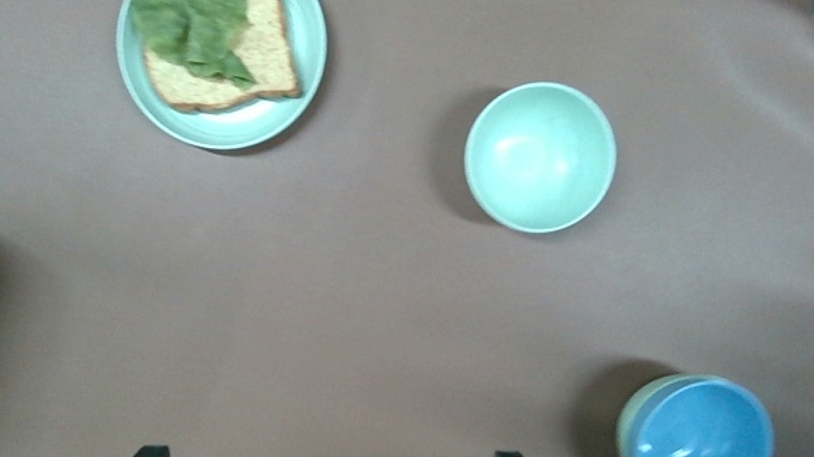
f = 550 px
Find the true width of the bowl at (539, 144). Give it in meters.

approx. 0.137 m

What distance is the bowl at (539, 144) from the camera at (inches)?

approx. 21.2 in

